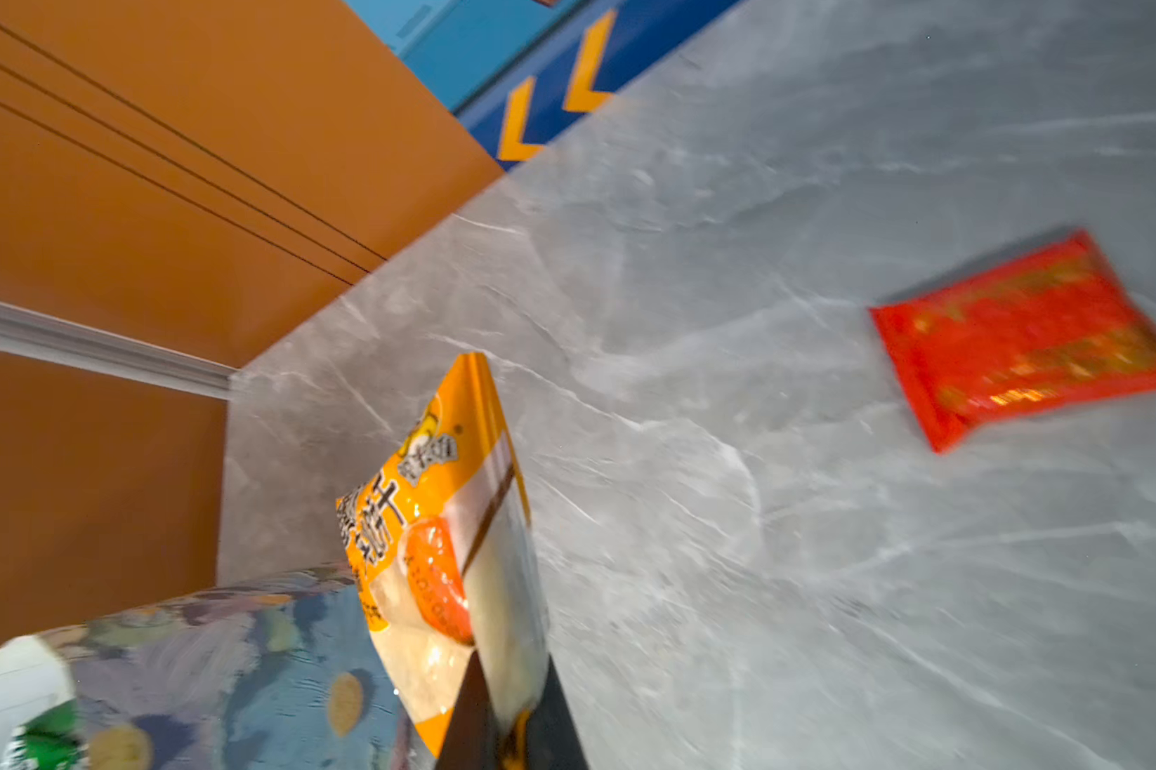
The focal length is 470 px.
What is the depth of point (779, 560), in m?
0.29
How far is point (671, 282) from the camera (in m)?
0.38
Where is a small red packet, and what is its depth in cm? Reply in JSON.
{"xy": [1034, 338], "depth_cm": 23.3}
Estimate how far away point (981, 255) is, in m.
0.27
